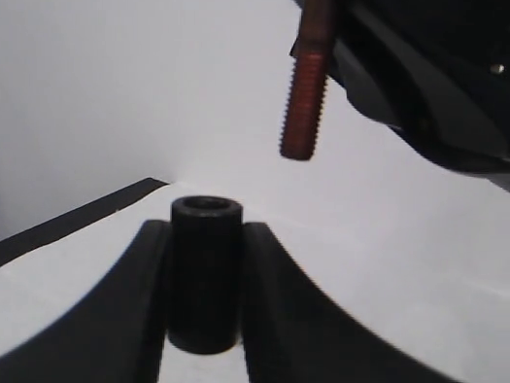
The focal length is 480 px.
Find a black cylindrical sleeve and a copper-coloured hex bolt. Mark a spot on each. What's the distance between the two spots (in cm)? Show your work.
Black cylindrical sleeve: at (204, 295), depth ≈ 10.9 cm
Copper-coloured hex bolt: at (300, 106), depth ≈ 11.7 cm
Difference across the image ≈ 4.9 cm
Depth difference = 11.7 - 10.9 = 0.8 cm
Straight-line distance = √(difference across the image² + depth difference²) = √(4.9² + 0.8²) = 5.0 cm
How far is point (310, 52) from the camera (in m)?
0.115
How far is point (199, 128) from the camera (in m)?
0.872
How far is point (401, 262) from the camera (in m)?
0.709
